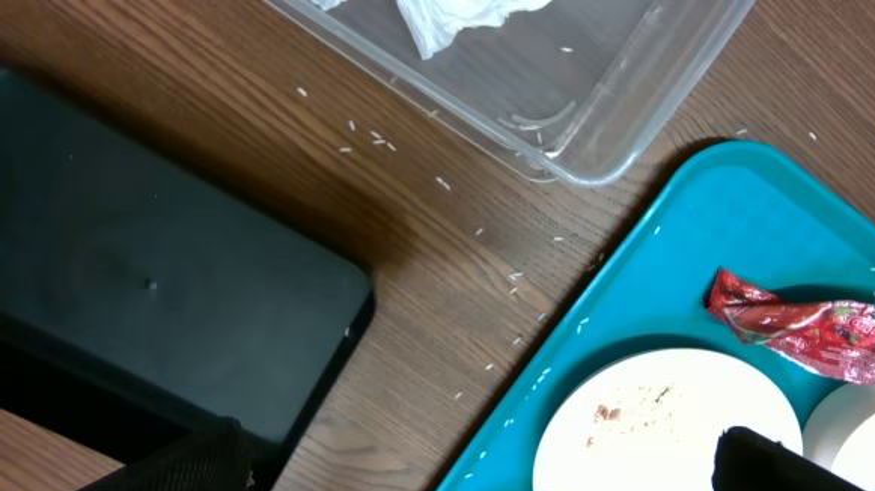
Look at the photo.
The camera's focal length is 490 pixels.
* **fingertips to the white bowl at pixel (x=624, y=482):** 30 cm.
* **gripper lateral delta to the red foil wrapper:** 23 cm to the right.
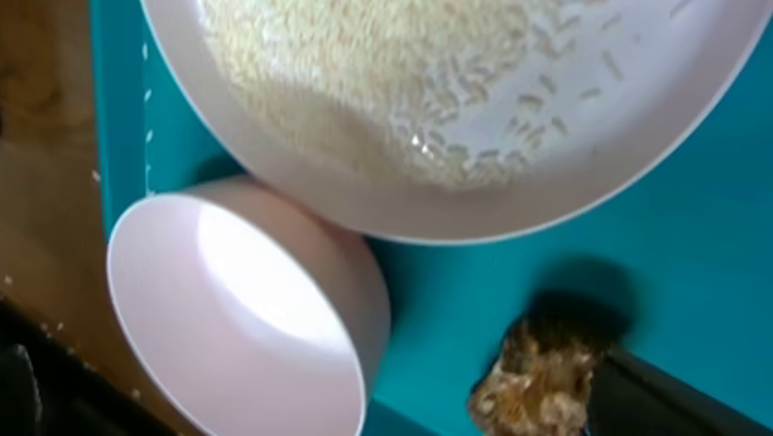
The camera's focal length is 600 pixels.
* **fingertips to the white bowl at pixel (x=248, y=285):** 18 cm.
